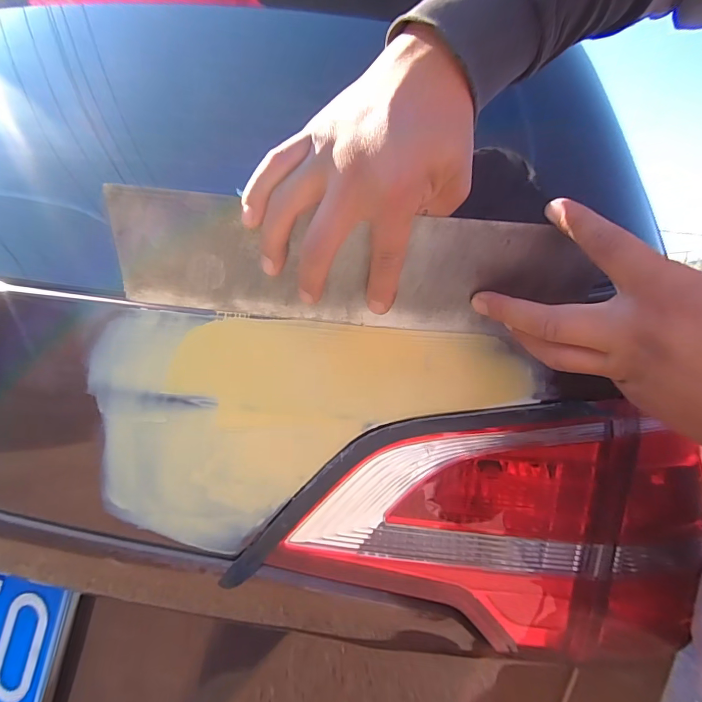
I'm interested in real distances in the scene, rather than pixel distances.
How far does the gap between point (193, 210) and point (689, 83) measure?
1010mm

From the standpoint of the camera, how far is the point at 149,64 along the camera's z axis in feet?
1.716

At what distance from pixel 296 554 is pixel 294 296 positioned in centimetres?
19.3

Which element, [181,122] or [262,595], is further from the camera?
[181,122]

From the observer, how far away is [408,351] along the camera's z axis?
0.306 meters

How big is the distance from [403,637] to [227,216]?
340 mm

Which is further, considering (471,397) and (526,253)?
(471,397)

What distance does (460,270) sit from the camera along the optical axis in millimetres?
278

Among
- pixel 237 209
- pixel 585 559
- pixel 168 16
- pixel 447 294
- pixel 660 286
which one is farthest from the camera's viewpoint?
pixel 168 16

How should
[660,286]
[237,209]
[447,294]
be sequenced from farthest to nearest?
[447,294] > [237,209] > [660,286]

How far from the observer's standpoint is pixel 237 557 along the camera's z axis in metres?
0.307

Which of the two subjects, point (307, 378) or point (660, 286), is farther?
point (307, 378)

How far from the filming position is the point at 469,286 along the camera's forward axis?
0.285 meters

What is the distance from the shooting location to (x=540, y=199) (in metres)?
0.464

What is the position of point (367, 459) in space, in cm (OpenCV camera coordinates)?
(1.1, 7.9, 30.3)

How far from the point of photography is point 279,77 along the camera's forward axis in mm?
573

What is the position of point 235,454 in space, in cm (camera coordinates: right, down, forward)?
(-8.7, 7.6, 29.9)

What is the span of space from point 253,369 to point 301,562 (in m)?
0.149

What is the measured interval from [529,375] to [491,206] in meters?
0.249

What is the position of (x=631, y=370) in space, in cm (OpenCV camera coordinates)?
(15.2, 0.9, 23.2)

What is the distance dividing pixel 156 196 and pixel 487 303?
233mm

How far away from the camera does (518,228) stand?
26.2 centimetres

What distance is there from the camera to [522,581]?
32.7 centimetres
